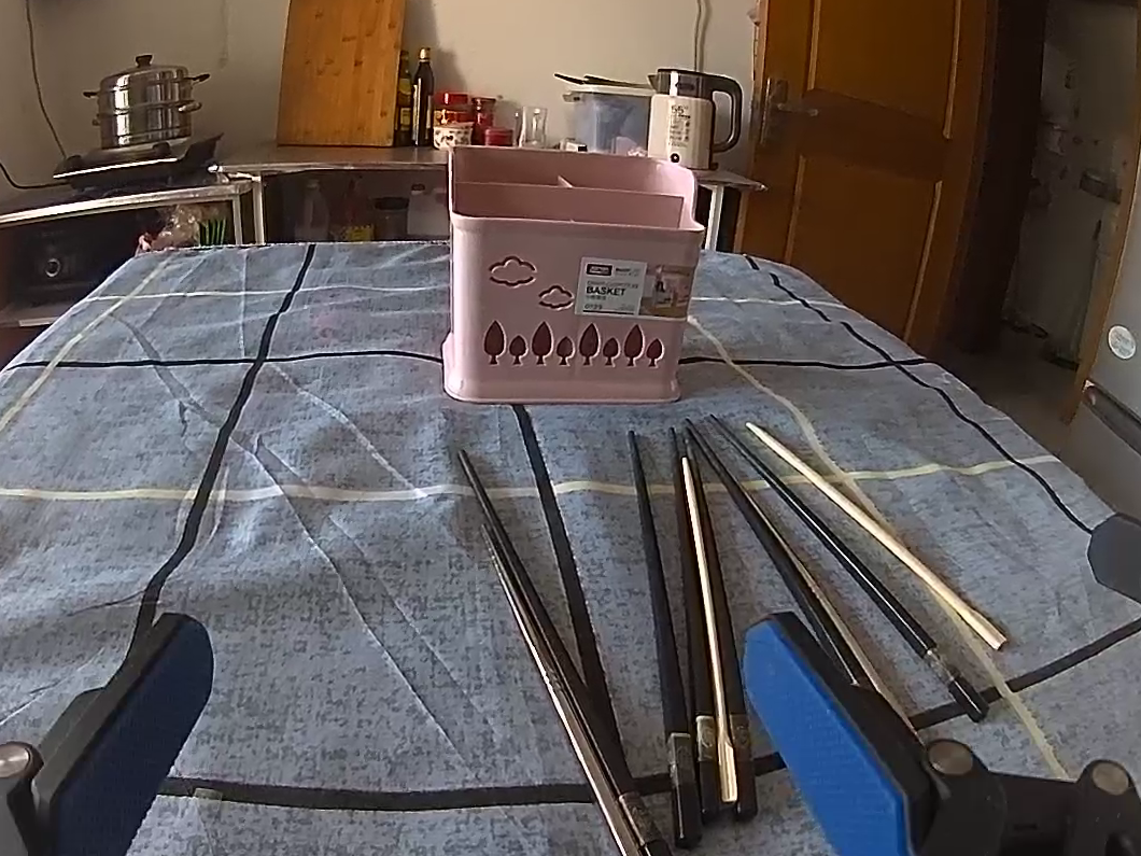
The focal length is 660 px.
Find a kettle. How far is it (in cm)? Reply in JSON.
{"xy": [682, 110], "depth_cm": 125.8}
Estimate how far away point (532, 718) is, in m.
0.20
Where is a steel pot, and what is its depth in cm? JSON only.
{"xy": [151, 100], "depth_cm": 124.1}
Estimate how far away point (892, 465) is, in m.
0.34
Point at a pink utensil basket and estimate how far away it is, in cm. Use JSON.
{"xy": [575, 251], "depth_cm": 35.5}
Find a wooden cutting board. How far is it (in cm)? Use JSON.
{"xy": [341, 32], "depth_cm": 145.6}
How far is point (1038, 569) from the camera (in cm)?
24.8
